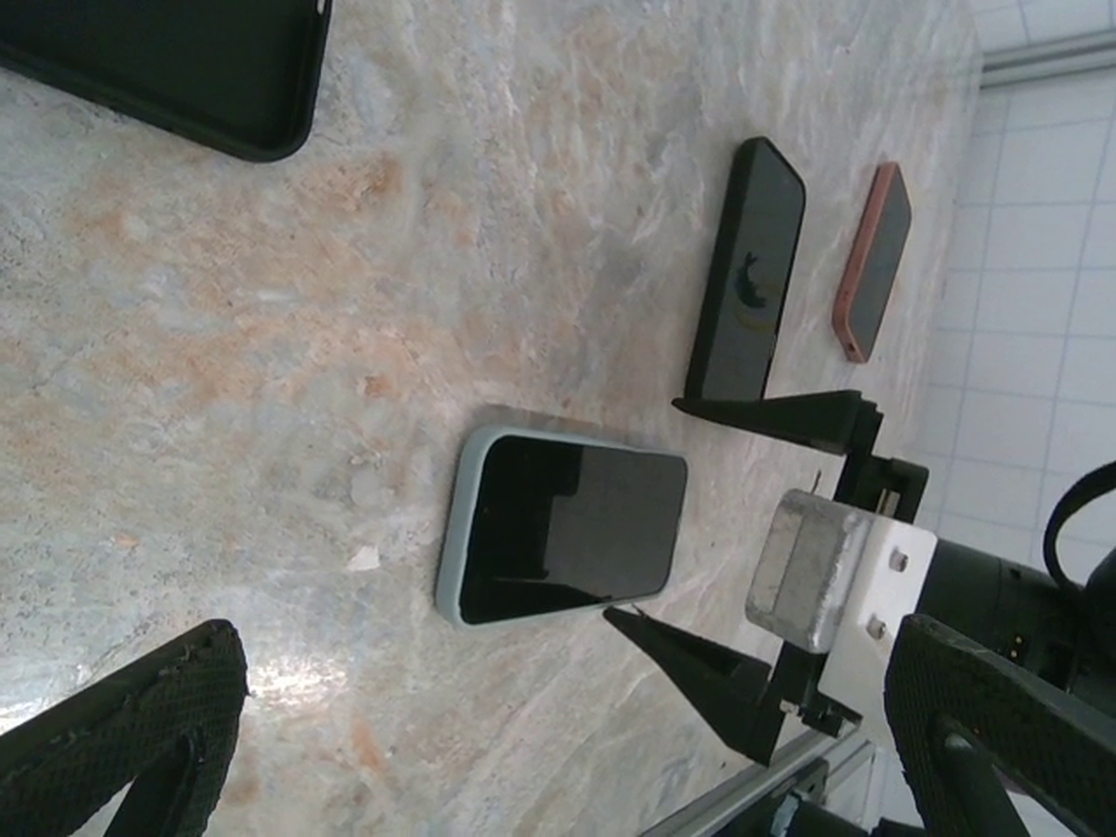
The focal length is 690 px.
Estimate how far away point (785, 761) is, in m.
0.56
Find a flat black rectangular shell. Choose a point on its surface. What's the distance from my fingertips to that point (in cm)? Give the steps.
Where the fingertips would meet: at (565, 657), depth ≈ 9.6 cm
Flat black rectangular shell: at (173, 72), depth ≈ 15.5 cm
Forward = object depth - fingertip depth = 15.5 - 9.6 = 5.9 cm
Right of the fingertips ≈ -8.9 cm
Down from the fingertips ≈ -11.3 cm
Distance = √(forward² + right² + down²) = √(5.9² + (-8.9)² + (-11.3)²) = 15.5 cm
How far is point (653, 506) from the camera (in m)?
0.33
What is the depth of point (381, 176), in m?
0.20
